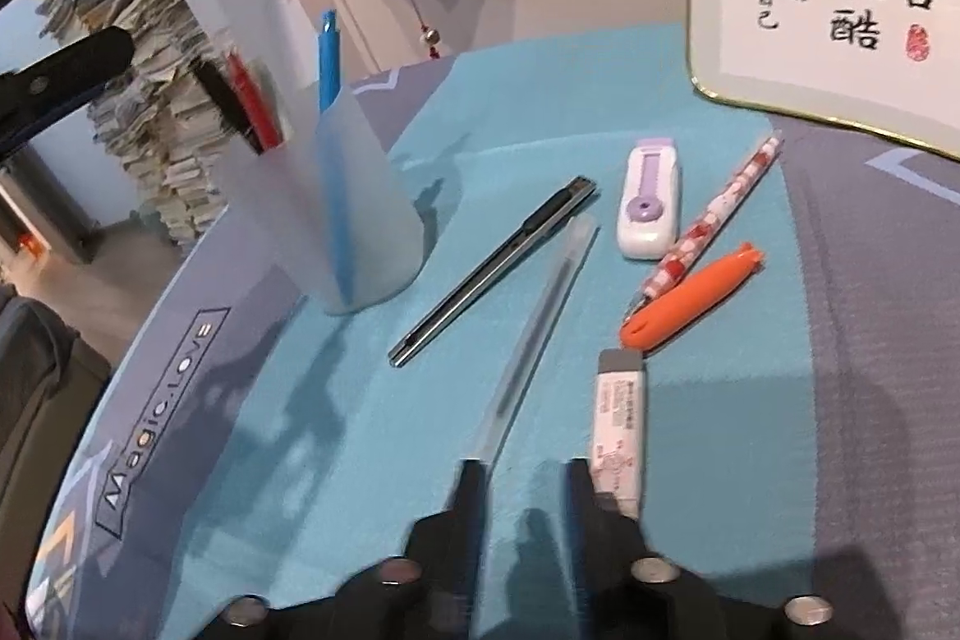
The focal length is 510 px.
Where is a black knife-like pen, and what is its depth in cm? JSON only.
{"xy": [553, 214], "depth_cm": 22.8}
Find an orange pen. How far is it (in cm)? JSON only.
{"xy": [653, 325], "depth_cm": 17.5}
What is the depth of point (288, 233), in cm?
19.9
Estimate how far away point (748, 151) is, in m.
0.217
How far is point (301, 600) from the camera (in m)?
0.157
